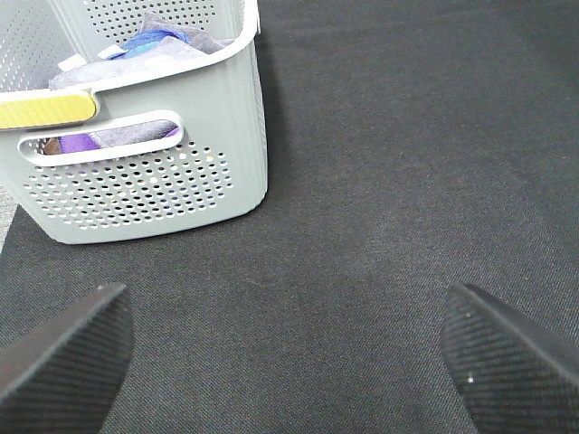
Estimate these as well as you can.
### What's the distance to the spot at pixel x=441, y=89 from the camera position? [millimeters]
512

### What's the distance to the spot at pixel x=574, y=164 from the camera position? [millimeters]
425

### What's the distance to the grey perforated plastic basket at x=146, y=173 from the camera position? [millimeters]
342

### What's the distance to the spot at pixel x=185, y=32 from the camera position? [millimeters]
523

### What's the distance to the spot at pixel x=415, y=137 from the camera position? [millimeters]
465

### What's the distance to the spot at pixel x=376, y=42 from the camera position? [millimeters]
584

